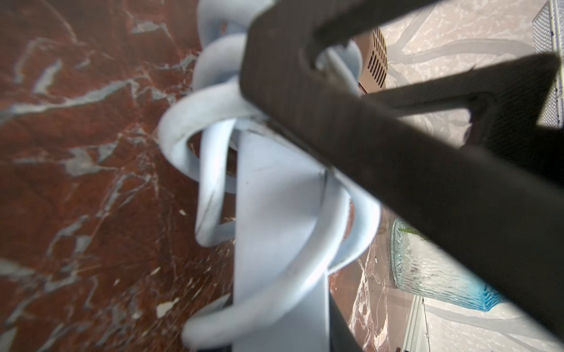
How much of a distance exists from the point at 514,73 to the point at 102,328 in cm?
16.1

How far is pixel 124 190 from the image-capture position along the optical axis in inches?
2.93

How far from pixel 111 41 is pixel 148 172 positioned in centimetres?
4.8

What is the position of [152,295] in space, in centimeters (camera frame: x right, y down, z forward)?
(-5.1, 4.5, 7.9)

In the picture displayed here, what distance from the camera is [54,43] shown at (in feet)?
0.209

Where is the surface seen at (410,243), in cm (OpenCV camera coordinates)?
(21.9, 10.9, 33.4)

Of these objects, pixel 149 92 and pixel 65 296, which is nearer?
pixel 65 296

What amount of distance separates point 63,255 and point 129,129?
0.044 meters

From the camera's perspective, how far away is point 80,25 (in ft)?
0.225

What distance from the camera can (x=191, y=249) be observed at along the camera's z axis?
91 mm

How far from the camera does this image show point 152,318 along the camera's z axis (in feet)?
0.256

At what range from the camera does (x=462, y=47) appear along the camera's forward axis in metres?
0.393

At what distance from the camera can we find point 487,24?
36.8 centimetres

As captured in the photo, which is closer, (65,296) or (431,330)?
(65,296)

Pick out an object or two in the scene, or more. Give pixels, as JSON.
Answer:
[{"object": "strip", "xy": [274, 213]}, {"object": "cord", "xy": [213, 183]}, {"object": "glass vase", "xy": [427, 274]}]

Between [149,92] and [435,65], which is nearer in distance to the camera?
[149,92]

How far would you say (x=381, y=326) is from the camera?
0.271m

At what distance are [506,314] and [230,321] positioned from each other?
2.225ft
